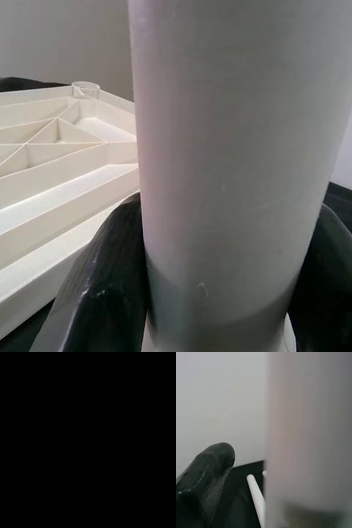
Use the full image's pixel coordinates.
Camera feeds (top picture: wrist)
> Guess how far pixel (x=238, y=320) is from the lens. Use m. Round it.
0.06 m.
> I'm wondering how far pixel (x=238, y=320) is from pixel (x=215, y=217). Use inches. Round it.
1 in.
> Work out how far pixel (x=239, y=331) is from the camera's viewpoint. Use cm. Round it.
6 cm.
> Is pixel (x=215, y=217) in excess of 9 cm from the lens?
No.
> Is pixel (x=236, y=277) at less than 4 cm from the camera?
No.
